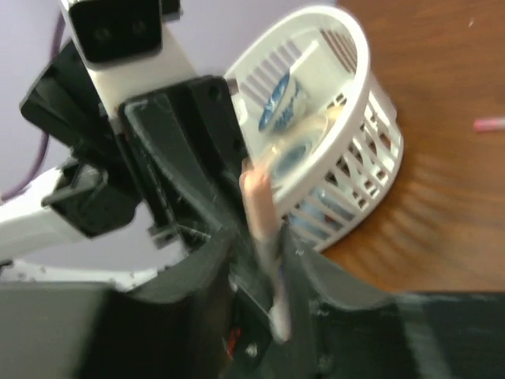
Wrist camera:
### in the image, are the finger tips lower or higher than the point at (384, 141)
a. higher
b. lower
b.

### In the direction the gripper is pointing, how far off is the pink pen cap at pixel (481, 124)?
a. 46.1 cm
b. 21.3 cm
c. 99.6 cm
b.

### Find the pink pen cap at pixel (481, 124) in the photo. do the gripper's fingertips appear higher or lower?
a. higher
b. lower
b.

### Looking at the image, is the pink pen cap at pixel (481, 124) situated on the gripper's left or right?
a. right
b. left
a.

